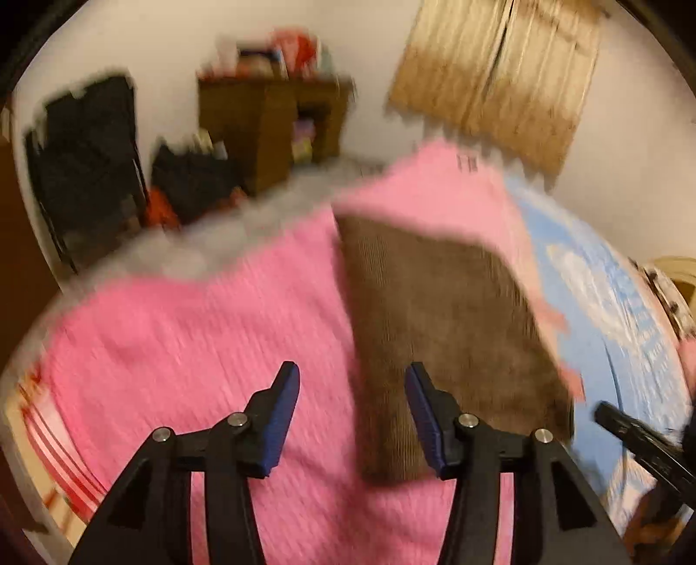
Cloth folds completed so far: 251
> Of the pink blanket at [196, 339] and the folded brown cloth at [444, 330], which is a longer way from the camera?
folded brown cloth
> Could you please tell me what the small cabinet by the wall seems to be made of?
It seems to be made of brown wood.
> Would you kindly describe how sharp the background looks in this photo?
The background looks soft and rather blurry.
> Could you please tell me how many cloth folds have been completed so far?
251 folds
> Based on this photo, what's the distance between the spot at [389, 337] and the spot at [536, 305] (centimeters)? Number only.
26.6
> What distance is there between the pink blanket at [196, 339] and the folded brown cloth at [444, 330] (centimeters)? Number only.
18.4
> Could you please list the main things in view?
Gripper fingers, brown cloth, pink blanket, blue patterned fabric, curtains, wooden cabinet, black bags or chair
